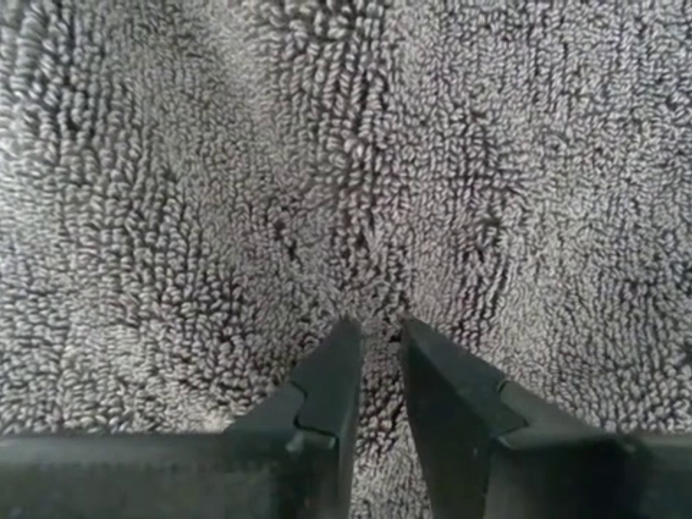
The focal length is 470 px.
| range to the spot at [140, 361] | 115 mm. |
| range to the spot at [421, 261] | 116 mm. |
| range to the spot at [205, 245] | 113 mm. |
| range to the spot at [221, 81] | 108 mm. |
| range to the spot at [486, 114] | 113 mm. |
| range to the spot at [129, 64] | 106 mm. |
